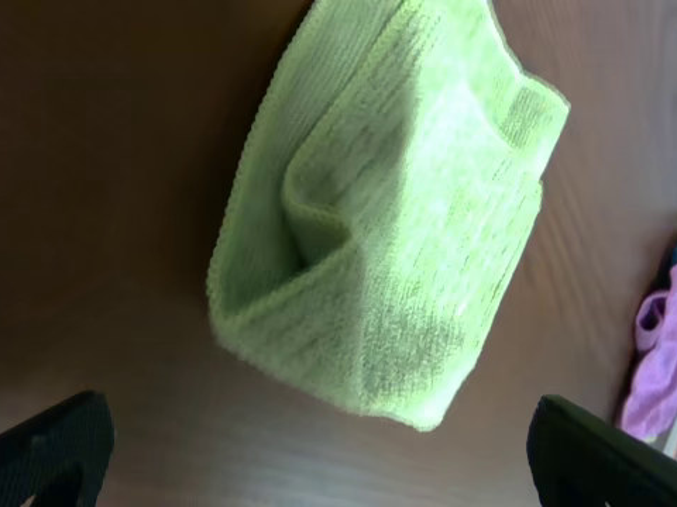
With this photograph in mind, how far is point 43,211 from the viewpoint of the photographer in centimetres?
10.8

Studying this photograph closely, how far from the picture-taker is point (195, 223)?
0.137 m

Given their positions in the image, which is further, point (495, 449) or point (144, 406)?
point (495, 449)

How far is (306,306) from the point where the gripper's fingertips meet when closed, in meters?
0.033

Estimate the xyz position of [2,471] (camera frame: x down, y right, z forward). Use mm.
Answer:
(31, -48, 62)

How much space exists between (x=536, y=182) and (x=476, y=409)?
6.52 inches

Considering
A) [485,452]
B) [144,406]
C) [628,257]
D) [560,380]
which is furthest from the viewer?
[628,257]

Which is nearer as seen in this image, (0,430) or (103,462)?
(103,462)

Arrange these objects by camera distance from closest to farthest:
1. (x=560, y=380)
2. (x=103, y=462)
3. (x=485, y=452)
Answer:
(x=103, y=462) < (x=485, y=452) < (x=560, y=380)

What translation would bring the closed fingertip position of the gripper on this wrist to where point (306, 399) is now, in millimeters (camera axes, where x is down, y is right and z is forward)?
(28, -8, 98)

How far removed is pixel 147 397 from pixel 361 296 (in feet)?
0.248

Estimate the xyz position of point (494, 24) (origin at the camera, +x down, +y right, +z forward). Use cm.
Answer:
(-9.5, 6.4, 19.2)

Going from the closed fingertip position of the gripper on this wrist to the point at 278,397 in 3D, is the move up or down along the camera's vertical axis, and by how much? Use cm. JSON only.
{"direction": "down", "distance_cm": 2.4}

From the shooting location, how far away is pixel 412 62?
0.145m

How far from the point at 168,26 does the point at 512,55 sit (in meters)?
0.179

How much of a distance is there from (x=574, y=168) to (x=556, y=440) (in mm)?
281

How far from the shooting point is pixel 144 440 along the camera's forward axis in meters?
0.144

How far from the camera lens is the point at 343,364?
13.0 cm

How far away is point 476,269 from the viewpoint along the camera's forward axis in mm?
211

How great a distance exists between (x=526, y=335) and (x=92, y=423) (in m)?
0.317

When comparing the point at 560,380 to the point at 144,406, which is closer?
the point at 144,406

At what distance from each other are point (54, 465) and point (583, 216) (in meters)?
0.371

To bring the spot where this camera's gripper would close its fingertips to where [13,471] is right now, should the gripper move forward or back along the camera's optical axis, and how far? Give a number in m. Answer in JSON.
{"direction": "back", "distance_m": 0.031}

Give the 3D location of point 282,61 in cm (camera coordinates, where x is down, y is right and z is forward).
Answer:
(-5.5, -1.6, 13.1)

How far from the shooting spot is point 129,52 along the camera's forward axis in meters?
0.112

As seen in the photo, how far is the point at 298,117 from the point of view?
0.442ft

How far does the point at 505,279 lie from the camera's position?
228 mm
